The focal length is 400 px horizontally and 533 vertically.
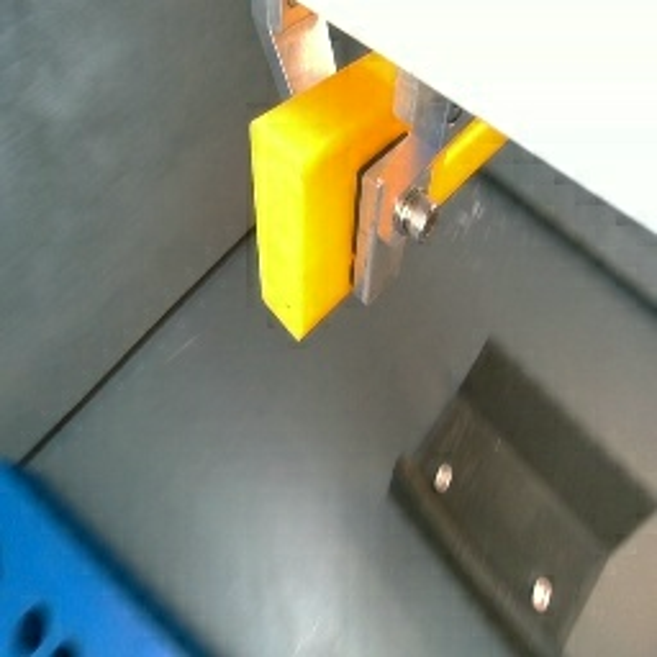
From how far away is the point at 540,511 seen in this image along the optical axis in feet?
0.869

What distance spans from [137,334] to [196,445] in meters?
0.090

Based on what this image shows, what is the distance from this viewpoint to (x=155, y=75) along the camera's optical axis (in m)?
0.316

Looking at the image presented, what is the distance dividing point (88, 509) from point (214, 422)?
10.4 cm

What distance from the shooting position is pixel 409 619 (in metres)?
0.257

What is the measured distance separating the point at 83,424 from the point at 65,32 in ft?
0.729

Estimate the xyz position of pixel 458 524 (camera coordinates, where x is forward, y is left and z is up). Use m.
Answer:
(0.267, -0.092, -0.097)

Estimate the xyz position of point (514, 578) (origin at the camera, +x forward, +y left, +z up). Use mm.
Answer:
(252, -123, -118)

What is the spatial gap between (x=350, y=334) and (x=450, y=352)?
3.15 inches

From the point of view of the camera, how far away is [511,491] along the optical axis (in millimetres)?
271

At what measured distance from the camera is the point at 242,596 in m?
0.270

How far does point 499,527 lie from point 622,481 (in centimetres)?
7.5

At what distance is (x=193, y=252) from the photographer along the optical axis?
34.8 centimetres

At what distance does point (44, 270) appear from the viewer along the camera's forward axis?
0.301 meters

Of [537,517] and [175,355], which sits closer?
[537,517]

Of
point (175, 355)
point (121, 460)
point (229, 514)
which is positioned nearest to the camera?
point (229, 514)

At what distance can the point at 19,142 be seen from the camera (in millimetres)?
284

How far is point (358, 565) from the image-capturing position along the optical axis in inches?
10.65

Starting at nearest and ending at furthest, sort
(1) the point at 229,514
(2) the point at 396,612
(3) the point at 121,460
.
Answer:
(2) the point at 396,612, (1) the point at 229,514, (3) the point at 121,460

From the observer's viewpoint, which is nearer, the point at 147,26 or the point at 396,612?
the point at 396,612

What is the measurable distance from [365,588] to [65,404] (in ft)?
0.835

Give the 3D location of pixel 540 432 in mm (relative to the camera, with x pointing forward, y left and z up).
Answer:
(267, -147, -51)

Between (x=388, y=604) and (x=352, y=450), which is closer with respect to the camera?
(x=388, y=604)
